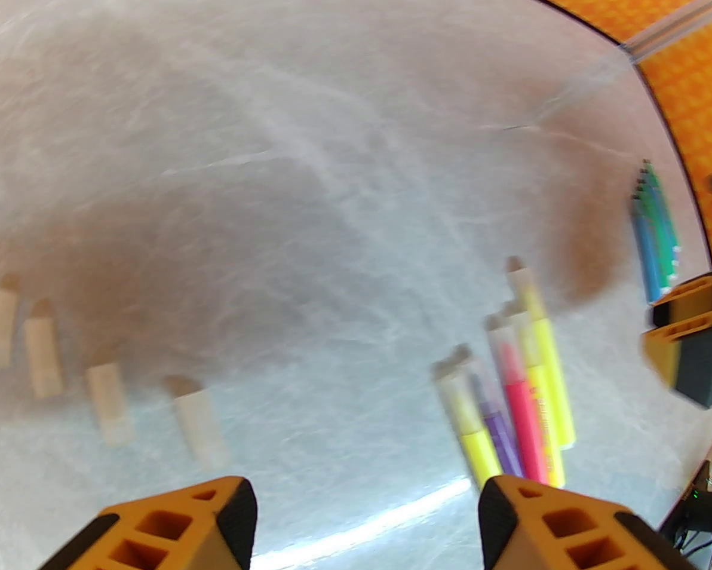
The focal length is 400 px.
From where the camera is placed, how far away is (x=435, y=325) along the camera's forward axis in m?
0.224

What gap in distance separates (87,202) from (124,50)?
0.107m

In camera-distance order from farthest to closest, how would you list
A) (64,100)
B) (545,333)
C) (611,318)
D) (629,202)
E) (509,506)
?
1. (629,202)
2. (611,318)
3. (545,333)
4. (64,100)
5. (509,506)

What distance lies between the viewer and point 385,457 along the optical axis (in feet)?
0.651

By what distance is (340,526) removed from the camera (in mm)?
182

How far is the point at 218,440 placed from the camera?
170 millimetres

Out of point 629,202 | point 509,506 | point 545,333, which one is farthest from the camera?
point 629,202

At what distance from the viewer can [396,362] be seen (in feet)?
0.693

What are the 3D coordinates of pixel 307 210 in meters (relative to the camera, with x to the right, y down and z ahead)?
(-0.025, -0.039, 0.209)

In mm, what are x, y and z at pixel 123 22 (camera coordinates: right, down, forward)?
(-156, -177, 184)

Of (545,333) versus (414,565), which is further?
(545,333)

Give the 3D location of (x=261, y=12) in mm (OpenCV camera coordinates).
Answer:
(-66, -191, 223)

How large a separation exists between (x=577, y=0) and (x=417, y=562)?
0.729m

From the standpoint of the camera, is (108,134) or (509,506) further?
(108,134)

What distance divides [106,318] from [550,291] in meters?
0.279

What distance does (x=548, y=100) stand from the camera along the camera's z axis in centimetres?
32.2

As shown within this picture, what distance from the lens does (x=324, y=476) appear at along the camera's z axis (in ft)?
0.606

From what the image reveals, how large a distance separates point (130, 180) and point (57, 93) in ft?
0.292

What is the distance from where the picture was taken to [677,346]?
172 millimetres

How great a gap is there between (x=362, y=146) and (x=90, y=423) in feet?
0.694

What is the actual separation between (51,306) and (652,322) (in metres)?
0.372

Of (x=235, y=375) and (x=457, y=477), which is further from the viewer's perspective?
(x=457, y=477)

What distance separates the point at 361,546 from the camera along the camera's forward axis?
183mm
